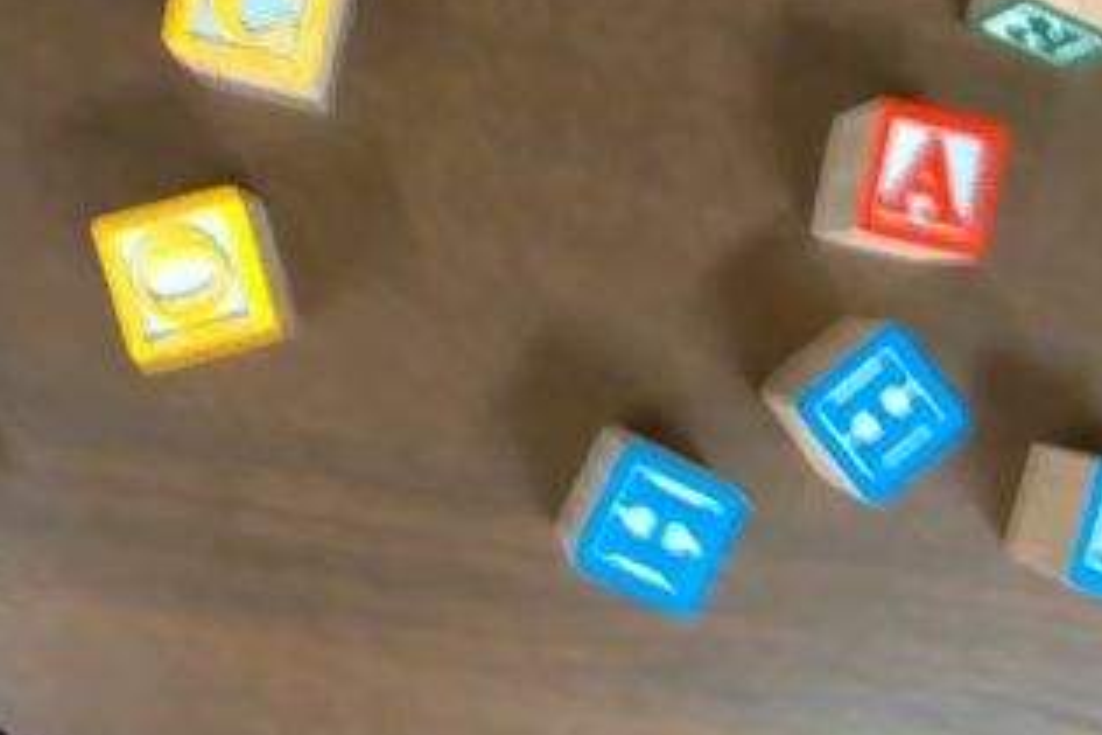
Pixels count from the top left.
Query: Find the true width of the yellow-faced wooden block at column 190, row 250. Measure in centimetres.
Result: ~3.3 cm
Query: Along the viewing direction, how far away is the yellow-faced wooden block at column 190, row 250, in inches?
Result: ~9.1 in
